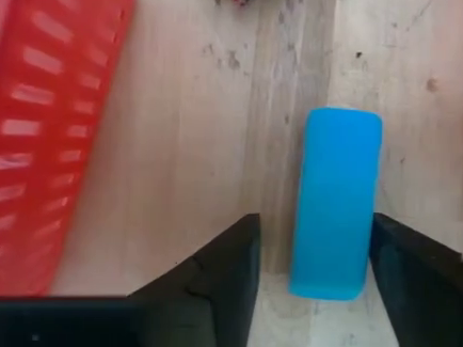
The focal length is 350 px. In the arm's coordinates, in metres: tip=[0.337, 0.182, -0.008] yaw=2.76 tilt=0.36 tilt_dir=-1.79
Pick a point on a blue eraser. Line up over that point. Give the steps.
Blue eraser: pixel (335, 213)
Going straight down, the gripper lands at: (315, 225)
Gap right in the image ≈ 0.004 m
Gap up in the image ≈ 0.007 m
Image right, in the arm's axes = (cos(yaw), sin(yaw)) = (cos(2.76), sin(2.76)) = (-0.928, 0.372)
Image up, in the arm's axes = (-sin(yaw), cos(yaw)) = (-0.372, -0.928)
Move = gap right * image right + gap up * image up = 0.004 * (-0.928, 0.372) + 0.007 * (-0.372, -0.928) = (-0.006, -0.005) m
New position = tip + move = (0.337, 0.182) + (-0.006, -0.005) = (0.331, 0.177) m
Length of the move = sqrt((-0.006)^2 + (-0.005)^2) = 0.008 m
Lined up before the move (within 0.02 m)? 0.008 < 0.02, so yes
